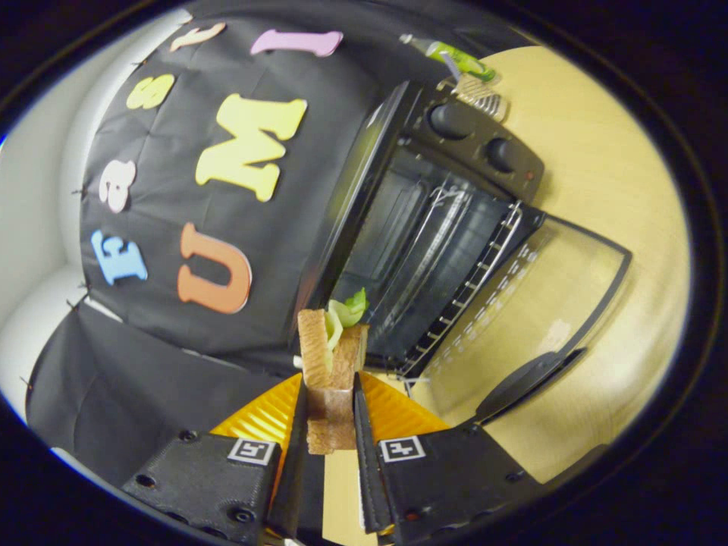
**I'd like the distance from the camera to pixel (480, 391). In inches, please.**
About 8.7 in.

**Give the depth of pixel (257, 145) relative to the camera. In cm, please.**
About 59.4 cm.

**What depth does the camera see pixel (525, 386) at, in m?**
About 0.171 m.

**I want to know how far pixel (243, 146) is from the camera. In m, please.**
About 0.597 m.

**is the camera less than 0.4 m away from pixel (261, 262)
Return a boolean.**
False

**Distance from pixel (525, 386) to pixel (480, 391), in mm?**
About 63 mm.

